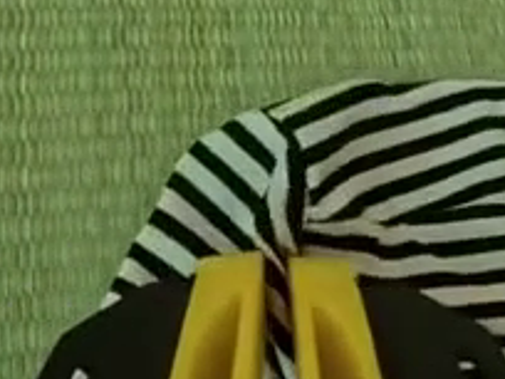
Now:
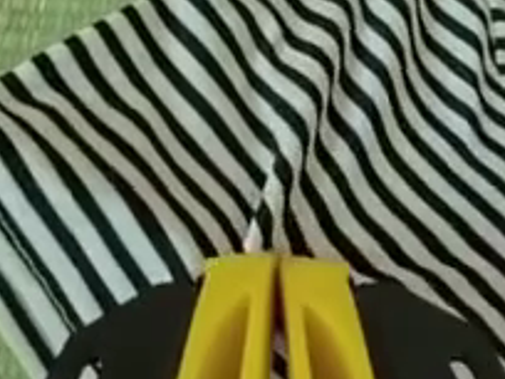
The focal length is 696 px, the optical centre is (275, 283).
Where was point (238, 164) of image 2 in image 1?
out of view
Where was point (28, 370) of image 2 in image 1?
out of view
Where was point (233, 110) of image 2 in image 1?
out of view
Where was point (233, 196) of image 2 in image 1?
out of view
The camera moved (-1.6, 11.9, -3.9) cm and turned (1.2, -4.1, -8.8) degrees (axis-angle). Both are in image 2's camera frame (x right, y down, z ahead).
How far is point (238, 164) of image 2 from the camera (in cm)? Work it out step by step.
Same point in image 1: out of view, so can't triangulate
Depth by eye ≈ 24.9 cm
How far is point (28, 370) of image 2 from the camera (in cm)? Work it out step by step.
Same point in image 1: out of view, so can't triangulate
Depth by eye ≈ 21.3 cm
